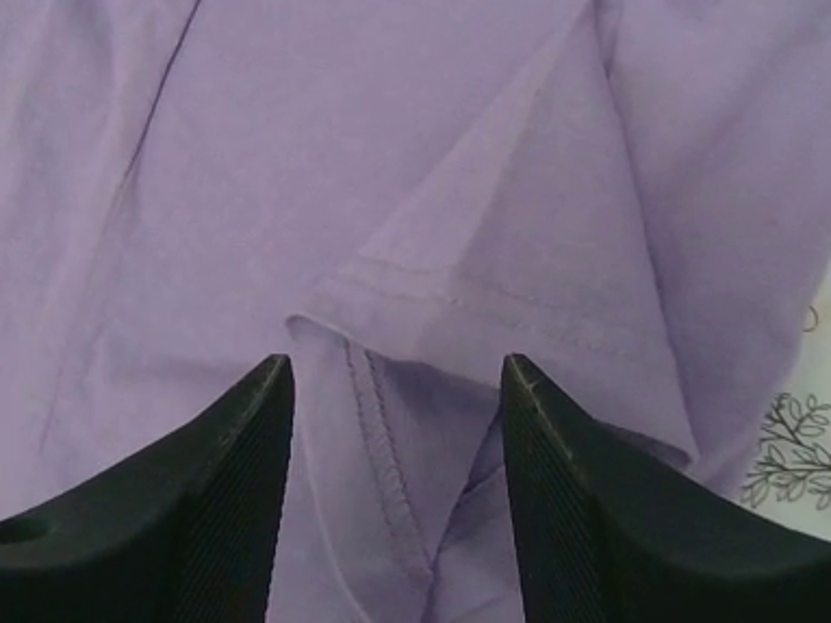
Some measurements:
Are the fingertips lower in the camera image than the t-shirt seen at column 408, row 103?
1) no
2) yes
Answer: 2) yes
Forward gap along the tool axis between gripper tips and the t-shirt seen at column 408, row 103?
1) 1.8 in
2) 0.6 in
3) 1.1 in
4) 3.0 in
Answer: 4) 3.0 in
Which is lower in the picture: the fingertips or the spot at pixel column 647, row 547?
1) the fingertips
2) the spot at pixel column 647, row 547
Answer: 2) the spot at pixel column 647, row 547
